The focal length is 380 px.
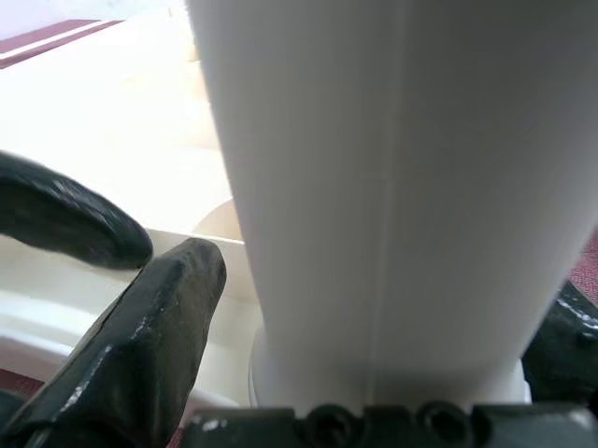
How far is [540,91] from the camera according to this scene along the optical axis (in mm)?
39

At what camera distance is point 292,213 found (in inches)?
2.11

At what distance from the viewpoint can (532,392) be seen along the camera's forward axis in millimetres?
66

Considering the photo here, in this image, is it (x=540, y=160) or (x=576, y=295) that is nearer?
(x=540, y=160)

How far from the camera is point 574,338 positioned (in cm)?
6.1

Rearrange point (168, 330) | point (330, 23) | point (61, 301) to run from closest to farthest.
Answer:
point (330, 23)
point (168, 330)
point (61, 301)

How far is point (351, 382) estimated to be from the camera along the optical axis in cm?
6.5

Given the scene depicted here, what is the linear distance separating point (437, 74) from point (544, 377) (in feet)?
0.185

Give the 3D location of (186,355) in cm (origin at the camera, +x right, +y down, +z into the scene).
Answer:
(-2.2, 2.6, 7.1)

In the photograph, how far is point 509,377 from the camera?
6.7cm

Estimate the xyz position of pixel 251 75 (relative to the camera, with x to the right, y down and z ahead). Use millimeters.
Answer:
(-6, -17, 45)

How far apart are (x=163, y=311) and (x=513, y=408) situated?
55mm

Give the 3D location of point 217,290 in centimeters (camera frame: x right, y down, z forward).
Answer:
(-2.1, 1.8, 9.4)

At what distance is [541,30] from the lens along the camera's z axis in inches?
1.42

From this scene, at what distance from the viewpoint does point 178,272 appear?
0.242 feet

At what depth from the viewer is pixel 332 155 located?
0.153 feet

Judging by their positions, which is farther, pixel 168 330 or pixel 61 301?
pixel 61 301

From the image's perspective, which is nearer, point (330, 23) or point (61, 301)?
point (330, 23)

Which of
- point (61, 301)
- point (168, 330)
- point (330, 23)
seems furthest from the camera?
point (61, 301)
